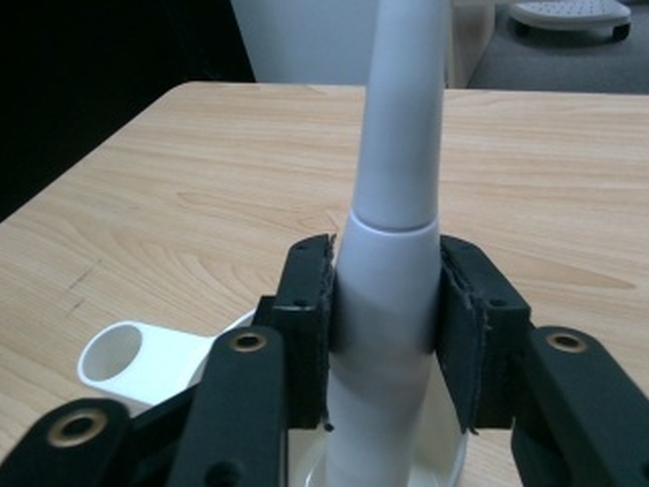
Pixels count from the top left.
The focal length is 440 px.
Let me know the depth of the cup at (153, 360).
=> Around 13.2 centimetres.
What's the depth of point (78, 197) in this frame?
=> Around 40.7 centimetres.
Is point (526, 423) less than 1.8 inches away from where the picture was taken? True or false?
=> False.
